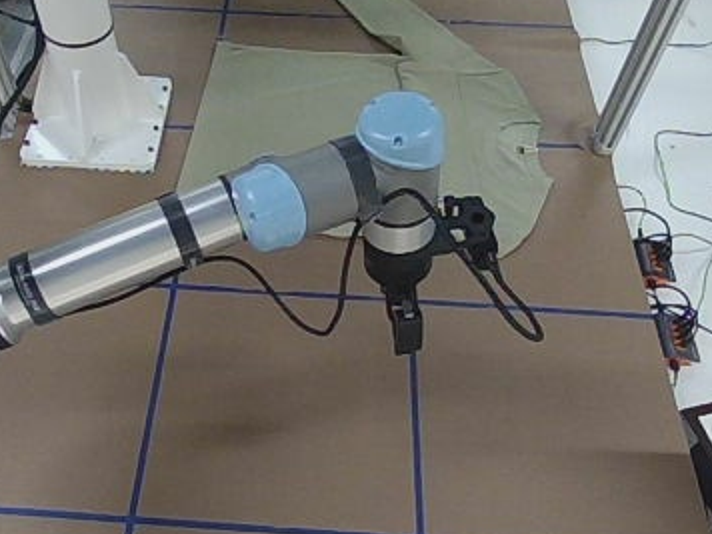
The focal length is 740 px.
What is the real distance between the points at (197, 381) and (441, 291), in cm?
43.9
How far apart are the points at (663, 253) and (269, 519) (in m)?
0.898
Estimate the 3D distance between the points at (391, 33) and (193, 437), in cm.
107.0
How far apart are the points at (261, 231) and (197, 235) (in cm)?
13.2
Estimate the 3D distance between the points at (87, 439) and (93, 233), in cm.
43.8
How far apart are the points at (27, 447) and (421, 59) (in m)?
1.140
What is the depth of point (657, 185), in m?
1.544
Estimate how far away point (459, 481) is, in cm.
105.6
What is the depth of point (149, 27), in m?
1.689
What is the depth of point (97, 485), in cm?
105.4
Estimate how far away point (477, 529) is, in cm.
101.7
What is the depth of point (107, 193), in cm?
138.0
